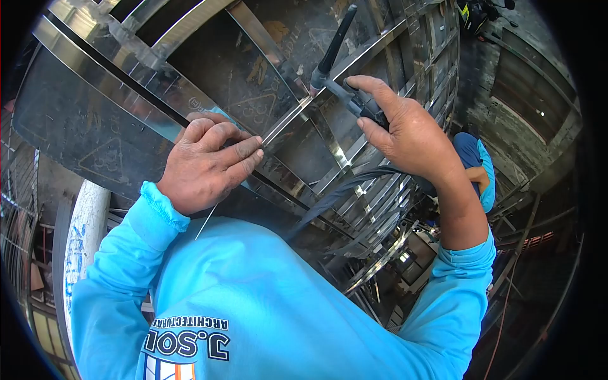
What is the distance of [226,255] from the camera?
24.3cm

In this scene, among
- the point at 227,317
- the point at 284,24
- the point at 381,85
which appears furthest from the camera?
the point at 284,24

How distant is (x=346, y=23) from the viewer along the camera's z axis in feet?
0.467

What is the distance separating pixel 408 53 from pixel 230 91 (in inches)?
18.60

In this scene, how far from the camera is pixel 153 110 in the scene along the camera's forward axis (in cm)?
16.6

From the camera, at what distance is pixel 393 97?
6.79 inches

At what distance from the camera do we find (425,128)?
6.35 inches

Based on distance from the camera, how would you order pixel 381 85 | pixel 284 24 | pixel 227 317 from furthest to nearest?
pixel 284 24 → pixel 381 85 → pixel 227 317

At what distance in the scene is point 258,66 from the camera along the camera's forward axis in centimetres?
25.7

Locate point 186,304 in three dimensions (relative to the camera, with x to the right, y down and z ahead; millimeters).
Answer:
(-104, 121, 143)

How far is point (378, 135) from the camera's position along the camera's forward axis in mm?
204

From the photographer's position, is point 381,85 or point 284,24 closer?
point 381,85

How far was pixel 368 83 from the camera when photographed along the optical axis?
0.180 m

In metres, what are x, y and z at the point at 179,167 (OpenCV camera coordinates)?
(-0.133, -0.017, 0.201)

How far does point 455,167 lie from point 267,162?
0.273m

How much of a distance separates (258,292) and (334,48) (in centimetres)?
28.3

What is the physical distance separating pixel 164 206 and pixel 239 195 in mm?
200

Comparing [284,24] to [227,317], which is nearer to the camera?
[227,317]

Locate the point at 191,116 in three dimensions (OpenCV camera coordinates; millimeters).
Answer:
(-127, -83, 212)

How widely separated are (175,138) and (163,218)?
100mm

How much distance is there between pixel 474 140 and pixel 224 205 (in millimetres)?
1426

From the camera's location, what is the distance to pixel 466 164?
86.6 cm
